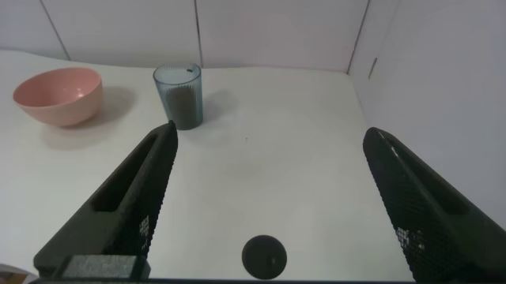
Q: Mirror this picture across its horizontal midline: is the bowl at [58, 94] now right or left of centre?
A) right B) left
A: B
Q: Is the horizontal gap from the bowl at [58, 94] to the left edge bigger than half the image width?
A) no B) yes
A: A
